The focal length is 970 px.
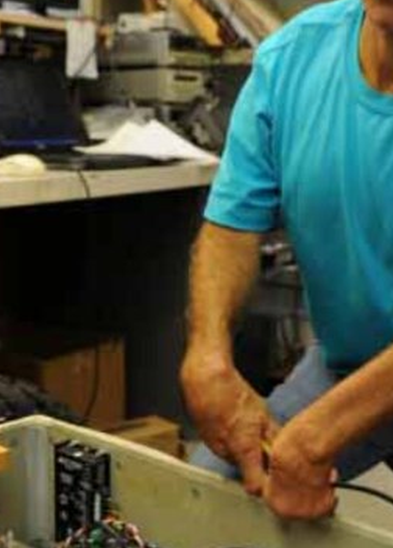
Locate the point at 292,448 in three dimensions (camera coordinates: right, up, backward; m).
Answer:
(0.10, -0.18, -0.99)

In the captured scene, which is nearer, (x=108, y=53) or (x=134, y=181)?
(x=134, y=181)

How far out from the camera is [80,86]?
275 centimetres

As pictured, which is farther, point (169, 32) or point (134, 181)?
point (169, 32)

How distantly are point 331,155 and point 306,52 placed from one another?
0.18 m

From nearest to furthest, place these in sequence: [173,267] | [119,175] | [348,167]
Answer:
[348,167]
[119,175]
[173,267]

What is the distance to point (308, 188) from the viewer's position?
1254 millimetres

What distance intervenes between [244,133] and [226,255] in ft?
0.55

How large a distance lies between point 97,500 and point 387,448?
15.1 inches

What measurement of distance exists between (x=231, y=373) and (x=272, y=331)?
175 centimetres

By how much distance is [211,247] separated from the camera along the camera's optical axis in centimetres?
132

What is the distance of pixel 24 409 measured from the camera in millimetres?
1535

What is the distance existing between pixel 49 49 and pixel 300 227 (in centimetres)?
146

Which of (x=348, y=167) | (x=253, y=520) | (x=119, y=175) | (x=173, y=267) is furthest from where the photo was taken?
(x=173, y=267)

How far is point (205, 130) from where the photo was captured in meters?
2.68

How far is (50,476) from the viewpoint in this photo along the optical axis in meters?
1.22

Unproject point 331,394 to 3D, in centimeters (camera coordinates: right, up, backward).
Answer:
(15, -13, -105)

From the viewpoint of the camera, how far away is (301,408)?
4.29 feet

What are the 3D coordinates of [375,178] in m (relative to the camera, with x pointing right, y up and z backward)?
(0.22, 0.12, -1.21)

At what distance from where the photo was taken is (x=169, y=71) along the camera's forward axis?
2.66 meters

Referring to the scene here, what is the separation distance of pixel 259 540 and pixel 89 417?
147 centimetres

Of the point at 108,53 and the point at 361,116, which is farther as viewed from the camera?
the point at 108,53

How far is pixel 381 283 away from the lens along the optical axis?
124 cm
